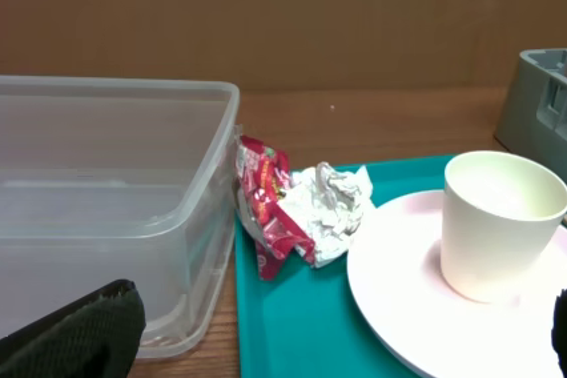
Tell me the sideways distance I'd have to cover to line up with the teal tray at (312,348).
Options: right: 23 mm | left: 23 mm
left: 23 mm
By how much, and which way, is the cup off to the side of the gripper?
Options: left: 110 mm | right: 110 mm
right: 110 mm
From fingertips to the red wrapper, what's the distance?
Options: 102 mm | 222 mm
222 mm
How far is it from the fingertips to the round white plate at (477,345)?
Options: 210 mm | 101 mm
210 mm
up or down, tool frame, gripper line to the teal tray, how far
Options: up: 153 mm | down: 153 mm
down: 153 mm
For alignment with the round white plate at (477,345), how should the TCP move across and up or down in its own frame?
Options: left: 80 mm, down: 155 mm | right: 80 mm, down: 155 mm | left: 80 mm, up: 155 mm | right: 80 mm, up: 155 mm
right: 80 mm, down: 155 mm
